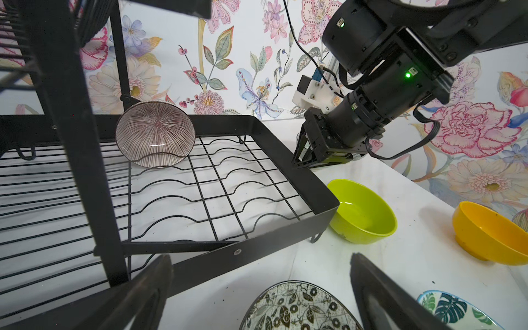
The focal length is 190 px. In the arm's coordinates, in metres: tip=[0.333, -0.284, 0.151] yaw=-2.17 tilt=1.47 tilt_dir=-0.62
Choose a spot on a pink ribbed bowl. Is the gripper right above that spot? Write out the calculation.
Pink ribbed bowl: at (155, 134)
Spot straight below the gripper: below the image
Gap right in the image ≈ -0.176 m
Gap up in the image ≈ 0.267 m
Image right, in the arm's axes = (cos(yaw), sin(yaw)) = (cos(-2.17), sin(-2.17)) = (-0.564, -0.826)
Image up, in the arm's axes = (-sin(yaw), cos(yaw)) = (0.826, -0.564)
Move = gap right × image right + gap up × image up = -0.176 × (-0.564, -0.826) + 0.267 × (0.826, -0.564) = (0.320, -0.005) m
Goal = tip + move = (0.333, -0.284) + (0.320, -0.005) = (0.653, -0.289) m
Distance to move = √(0.320² + (-0.005)²) = 0.320 m
Lined up (within 0.02 m)? 0.320 ≥ 0.02, so no
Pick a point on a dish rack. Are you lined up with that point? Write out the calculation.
Dish rack: at (290, 168)
Spot straight below the gripper: below the image
Gap right in the image ≈ 0.081 m
Gap up in the image ≈ 0.236 m
Image right, in the arm's axes = (cos(yaw), sin(yaw)) = (cos(-2.17), sin(-2.17)) = (-0.564, -0.826)
Image up, in the arm's axes = (-sin(yaw), cos(yaw)) = (0.826, -0.564)
Move = gap right × image right + gap up × image up = 0.081 × (-0.564, -0.826) + 0.236 × (0.826, -0.564) = (0.149, -0.200) m
Goal = tip + move = (0.333, -0.284) + (0.149, -0.200) = (0.482, -0.484) m
Distance to move = √(0.149² + (-0.200)²) = 0.249 m
Lined up (within 0.02 m)? 0.249 ≥ 0.02, so no
